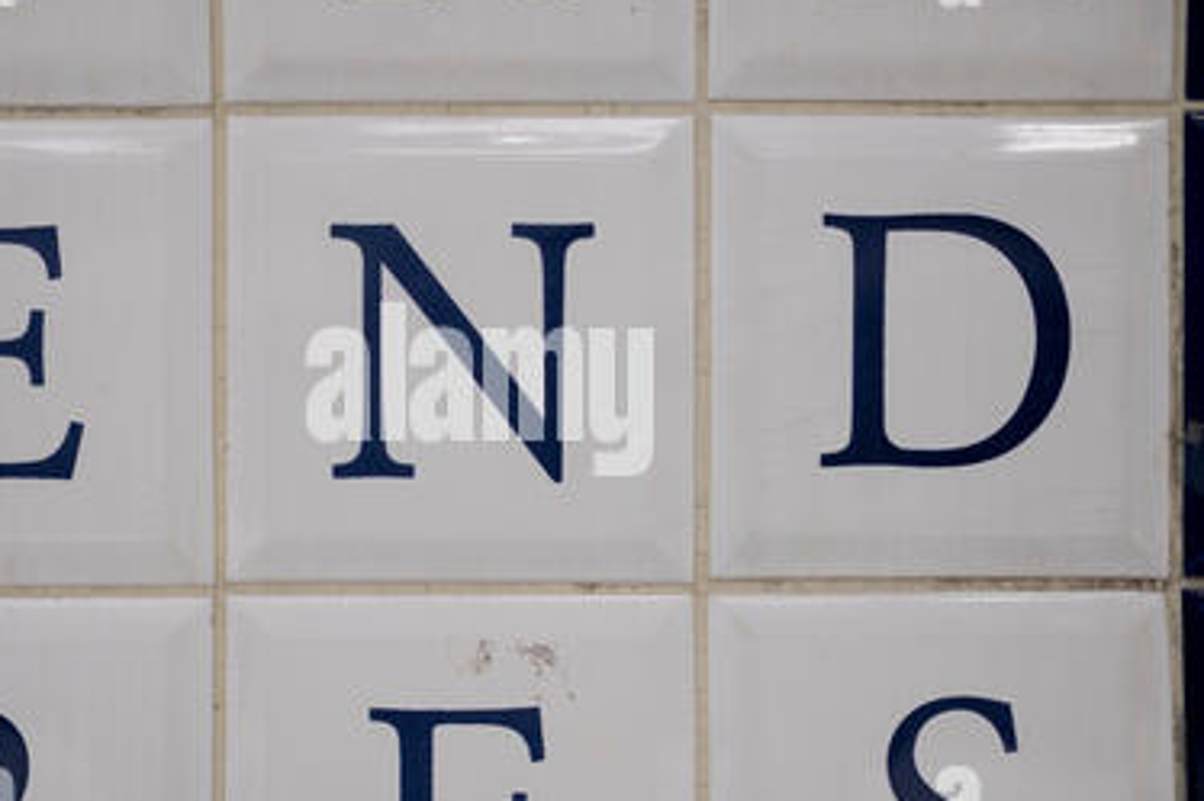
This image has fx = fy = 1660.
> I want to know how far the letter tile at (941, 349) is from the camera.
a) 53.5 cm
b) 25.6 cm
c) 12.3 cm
a
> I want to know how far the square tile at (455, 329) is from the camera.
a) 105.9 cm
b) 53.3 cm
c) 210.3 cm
b
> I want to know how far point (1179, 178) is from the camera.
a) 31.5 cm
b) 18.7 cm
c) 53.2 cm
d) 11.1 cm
c
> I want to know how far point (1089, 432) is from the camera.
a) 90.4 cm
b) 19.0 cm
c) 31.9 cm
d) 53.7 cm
d
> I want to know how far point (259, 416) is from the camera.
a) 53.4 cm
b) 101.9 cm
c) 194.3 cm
a
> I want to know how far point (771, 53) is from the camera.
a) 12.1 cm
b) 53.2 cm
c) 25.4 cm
b
